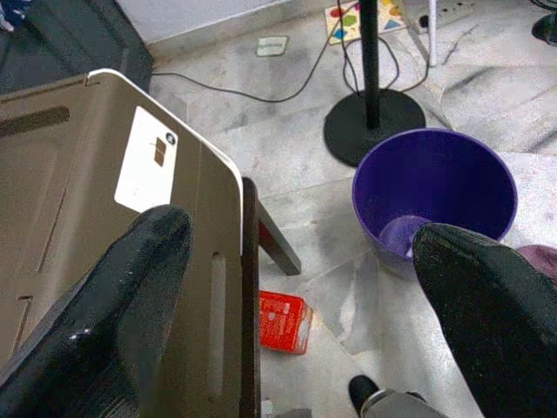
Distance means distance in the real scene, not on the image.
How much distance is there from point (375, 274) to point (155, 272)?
83.5 centimetres

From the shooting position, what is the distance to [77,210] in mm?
246

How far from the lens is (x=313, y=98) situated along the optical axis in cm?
112.1

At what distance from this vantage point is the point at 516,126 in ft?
3.051

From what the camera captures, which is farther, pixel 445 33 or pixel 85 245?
pixel 445 33

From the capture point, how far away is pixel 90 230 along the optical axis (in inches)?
9.78

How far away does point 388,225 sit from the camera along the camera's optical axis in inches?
34.67

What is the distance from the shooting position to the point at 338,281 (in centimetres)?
86.7

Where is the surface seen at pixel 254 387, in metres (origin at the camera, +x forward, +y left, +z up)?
(0.355, 0.025, -0.179)

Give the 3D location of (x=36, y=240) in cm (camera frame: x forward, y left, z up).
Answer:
(24.4, 16.9, -2.2)

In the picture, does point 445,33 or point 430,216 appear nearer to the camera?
point 430,216

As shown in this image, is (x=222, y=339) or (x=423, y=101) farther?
(x=423, y=101)

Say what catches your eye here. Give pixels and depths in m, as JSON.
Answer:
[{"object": "red packet", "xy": [283, 321], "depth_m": 0.748}]

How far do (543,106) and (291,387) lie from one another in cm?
96.9

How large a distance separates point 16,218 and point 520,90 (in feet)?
3.824

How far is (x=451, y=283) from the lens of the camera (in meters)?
0.084

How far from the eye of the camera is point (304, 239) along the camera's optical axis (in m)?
0.932

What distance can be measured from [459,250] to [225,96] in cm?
122.3
